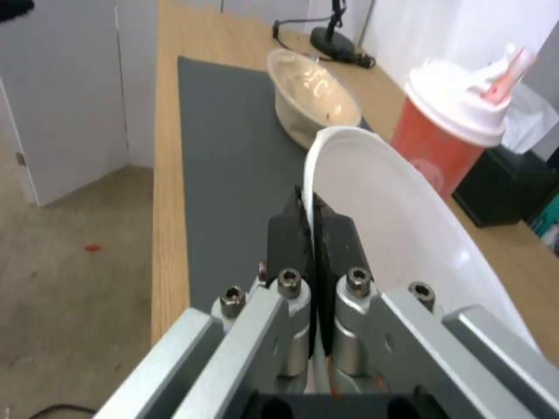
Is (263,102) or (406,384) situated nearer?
(406,384)

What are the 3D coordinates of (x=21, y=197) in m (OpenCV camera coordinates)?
(-1.088, -0.035, 1.172)

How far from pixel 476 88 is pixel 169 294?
326 millimetres

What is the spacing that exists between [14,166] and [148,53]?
0.719 m

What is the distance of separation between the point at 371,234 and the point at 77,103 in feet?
4.355

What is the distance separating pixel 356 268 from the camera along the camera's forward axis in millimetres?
92

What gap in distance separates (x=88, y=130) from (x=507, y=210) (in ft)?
4.772

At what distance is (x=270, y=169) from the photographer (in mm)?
461

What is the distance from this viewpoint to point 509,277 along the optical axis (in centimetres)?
44.0

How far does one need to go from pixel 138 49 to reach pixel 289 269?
136.0cm

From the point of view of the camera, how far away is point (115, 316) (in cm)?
99.1

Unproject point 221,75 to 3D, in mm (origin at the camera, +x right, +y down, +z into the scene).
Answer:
(-127, -217, 609)

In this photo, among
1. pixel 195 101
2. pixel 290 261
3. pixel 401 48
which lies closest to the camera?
pixel 290 261

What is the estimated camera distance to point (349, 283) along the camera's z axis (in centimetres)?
8.8

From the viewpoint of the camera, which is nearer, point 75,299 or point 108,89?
point 75,299

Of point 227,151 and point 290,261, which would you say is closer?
point 290,261

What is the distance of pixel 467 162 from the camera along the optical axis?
25.1 centimetres

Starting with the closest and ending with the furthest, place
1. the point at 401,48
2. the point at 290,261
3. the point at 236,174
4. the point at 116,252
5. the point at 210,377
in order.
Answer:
the point at 210,377
the point at 290,261
the point at 236,174
the point at 401,48
the point at 116,252

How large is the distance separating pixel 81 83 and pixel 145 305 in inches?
28.13

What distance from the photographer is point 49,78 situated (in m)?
1.027

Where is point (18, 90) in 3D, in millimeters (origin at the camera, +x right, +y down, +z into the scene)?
(-906, -307, 970)

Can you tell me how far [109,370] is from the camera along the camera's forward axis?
88.7cm

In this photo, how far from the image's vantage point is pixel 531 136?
46.4cm
